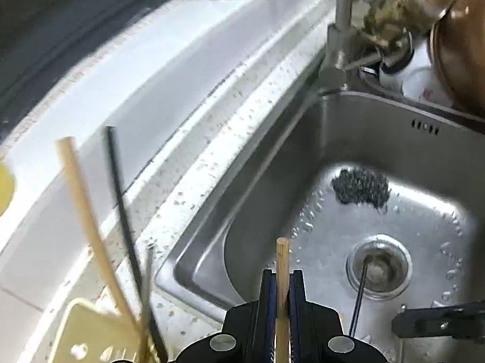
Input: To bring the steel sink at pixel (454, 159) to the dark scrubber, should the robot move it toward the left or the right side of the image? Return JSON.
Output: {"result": "left"}
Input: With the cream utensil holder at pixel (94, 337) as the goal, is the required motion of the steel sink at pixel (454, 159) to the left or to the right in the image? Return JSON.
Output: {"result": "left"}
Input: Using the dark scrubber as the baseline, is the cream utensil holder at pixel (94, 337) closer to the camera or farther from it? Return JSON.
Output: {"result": "closer"}
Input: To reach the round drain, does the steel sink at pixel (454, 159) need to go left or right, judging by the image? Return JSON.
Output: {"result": "left"}
